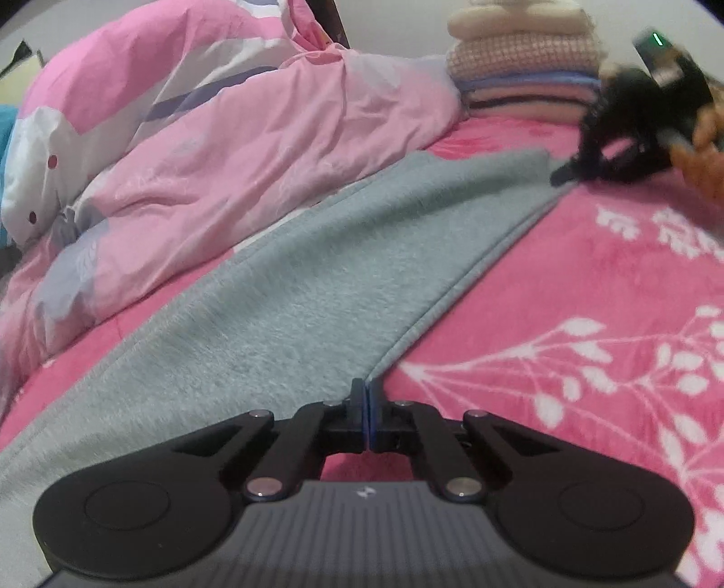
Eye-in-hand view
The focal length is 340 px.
If I'm looking through this camera, how far away is the grey garment at <316, 280>? Answer: Approximately 8.7 inches.
Of the crumpled pink duvet at <204, 149> and the pink bedspread at <565, 294>, which one is farther from the camera? Answer: The crumpled pink duvet.
Please tell me the depth of the spot at <148, 408> as seen from the camera. Answer: Approximately 6.7 inches.
